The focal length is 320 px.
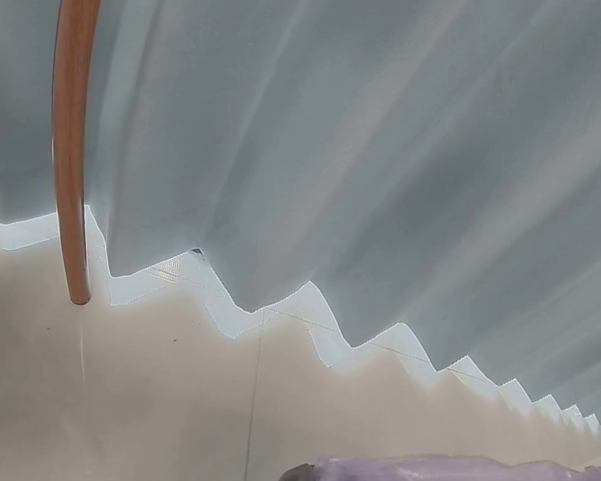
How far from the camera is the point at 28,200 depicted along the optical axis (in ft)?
1.164

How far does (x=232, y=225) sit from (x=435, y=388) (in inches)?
19.41

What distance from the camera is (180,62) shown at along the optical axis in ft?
0.825

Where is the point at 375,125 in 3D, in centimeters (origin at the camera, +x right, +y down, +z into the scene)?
(6.4, -10.1, 27.2)

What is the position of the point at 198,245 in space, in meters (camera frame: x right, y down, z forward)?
(-0.153, 0.004, 0.470)

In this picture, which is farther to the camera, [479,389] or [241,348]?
[479,389]

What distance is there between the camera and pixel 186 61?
0.255 m

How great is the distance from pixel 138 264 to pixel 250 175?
190 mm

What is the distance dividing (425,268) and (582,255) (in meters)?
0.256

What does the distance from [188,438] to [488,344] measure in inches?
23.59

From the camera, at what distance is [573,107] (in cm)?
26.1

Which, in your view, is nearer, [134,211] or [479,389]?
[134,211]

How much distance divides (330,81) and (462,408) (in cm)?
63.0

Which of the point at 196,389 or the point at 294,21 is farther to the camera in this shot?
the point at 196,389

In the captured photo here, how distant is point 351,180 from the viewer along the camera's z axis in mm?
326

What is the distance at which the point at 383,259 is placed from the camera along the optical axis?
445 millimetres

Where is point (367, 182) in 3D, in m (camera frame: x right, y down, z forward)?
(0.075, -0.067, 0.364)

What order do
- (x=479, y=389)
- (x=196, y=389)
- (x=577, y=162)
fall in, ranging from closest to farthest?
(x=577, y=162), (x=196, y=389), (x=479, y=389)

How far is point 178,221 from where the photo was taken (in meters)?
0.402

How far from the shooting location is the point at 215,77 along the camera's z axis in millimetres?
288

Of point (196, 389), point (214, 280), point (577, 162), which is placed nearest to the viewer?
point (577, 162)

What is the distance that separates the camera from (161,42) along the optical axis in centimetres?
22.8

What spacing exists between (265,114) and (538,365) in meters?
0.779
